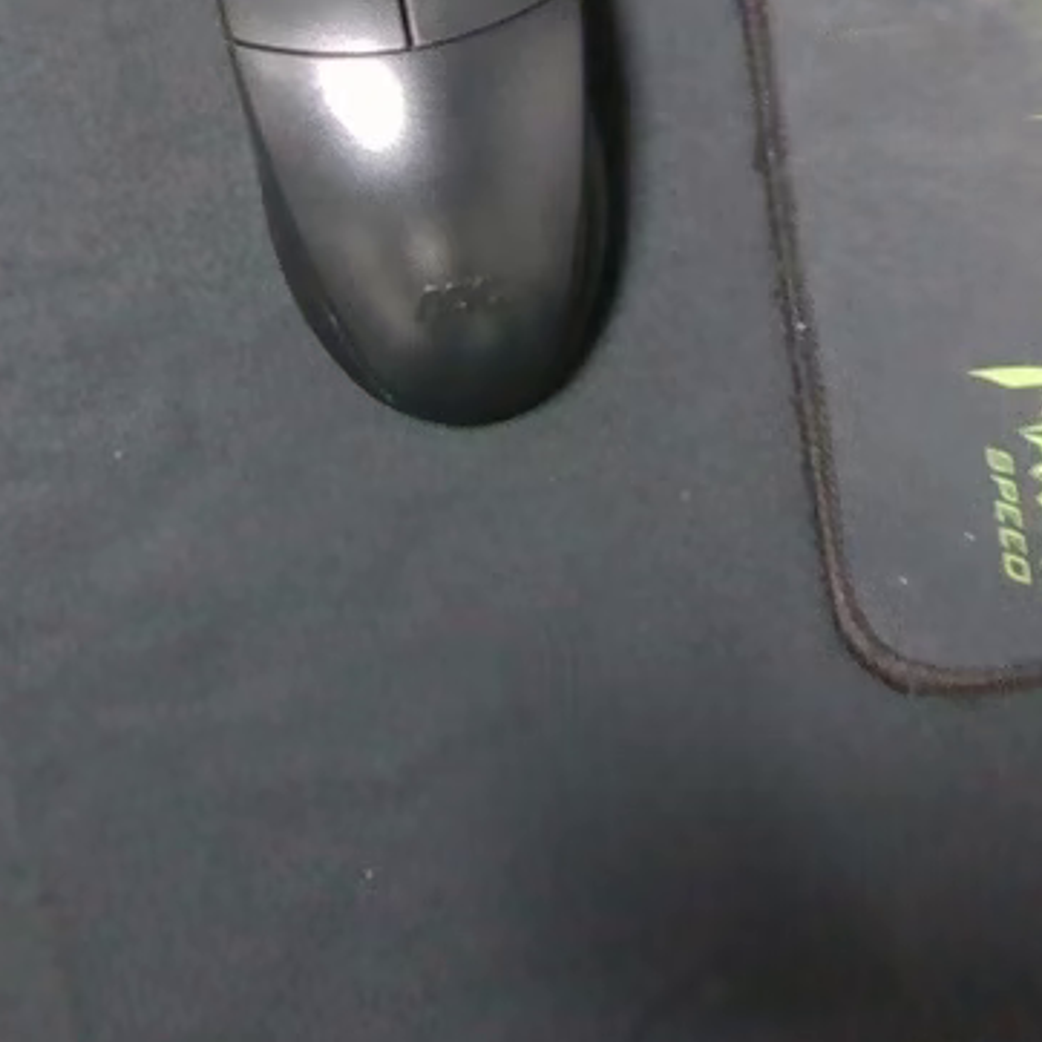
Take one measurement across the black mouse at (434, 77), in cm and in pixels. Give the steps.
True size ≈ 5.4 cm
Edge pixels: (245, 105), (587, 56)
Apparent size = √((587 − 245)² + (105 − 56)²) = 345 px
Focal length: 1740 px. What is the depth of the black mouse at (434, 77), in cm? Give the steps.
Depth = focal length × true size / apparent size = 1740 × 5.4 / 345 = 27.2 cm
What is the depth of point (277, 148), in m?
0.275
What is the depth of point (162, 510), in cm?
30.3
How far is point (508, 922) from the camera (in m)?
0.304
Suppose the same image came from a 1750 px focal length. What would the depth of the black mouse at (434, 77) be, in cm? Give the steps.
Depth = focal length × true size / apparent size = 1750 × 5.4 / 345 = 27.4 cm
